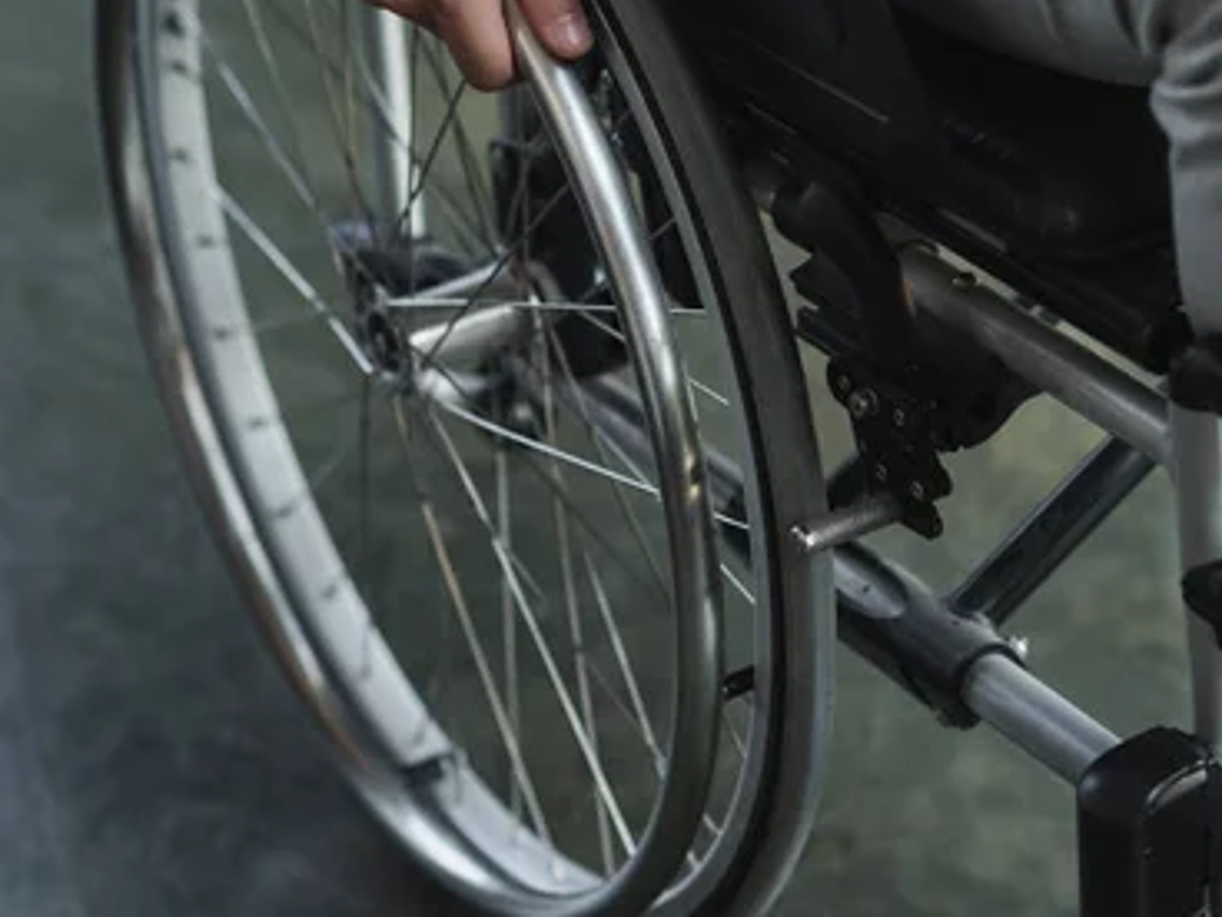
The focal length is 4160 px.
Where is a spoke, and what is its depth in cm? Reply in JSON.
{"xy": [536, 639], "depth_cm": 210.3}
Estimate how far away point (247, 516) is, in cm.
213.8
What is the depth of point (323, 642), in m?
2.102
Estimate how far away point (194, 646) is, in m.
2.212
